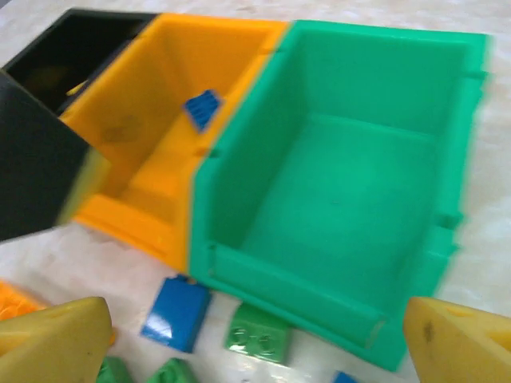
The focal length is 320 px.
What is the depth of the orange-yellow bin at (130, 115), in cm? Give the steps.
Real size ~ 18.1 cm
Edges: (108, 232), (196, 16)
Size in the image = sqrt((196 - 108)**2 + (232 - 16)**2) = 233 px
Depth = focal length * real size / size in the image = 320 * 18.1 / 233 = 24.9 cm
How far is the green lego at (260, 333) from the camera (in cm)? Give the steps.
Real size ~ 3.2 cm
Edges: (231, 324), (288, 343)
Size in the image = sqrt((288 - 231)**2 + (343 - 324)**2) = 60 px
Depth = focal length * real size / size in the image = 320 * 3.2 / 60 = 17.1 cm
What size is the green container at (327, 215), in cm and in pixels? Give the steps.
Real size ~ 18.4 cm
Edges: (278, 314), (411, 30)
Size in the image = sqrt((411 - 278)**2 + (314 - 30)**2) = 314 px
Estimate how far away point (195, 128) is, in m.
0.293
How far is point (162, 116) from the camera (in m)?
0.287
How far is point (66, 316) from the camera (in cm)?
7.6
